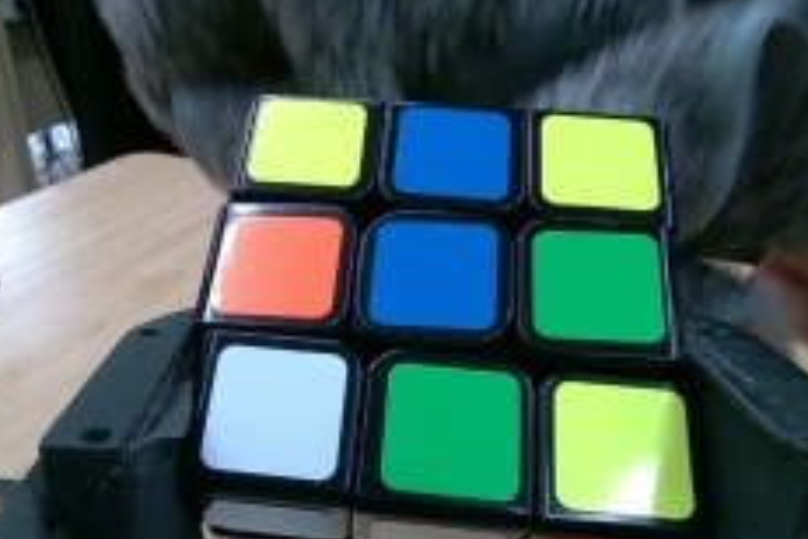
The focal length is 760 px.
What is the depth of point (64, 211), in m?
0.53
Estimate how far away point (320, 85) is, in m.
0.13
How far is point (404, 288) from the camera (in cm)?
9.2
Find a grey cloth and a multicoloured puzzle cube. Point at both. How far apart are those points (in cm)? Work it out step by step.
Grey cloth: pixel (243, 12), depth ≈ 12.7 cm
Multicoloured puzzle cube: pixel (442, 439), depth ≈ 8.2 cm
Offset in the image plane ≈ 7.2 cm
Depth offset = 12.7 - 8.2 = 4.5 cm
Total distance = √(offset in the image plane² + depth offset²) = √(7.2² + 4.5²) = 8.5 cm
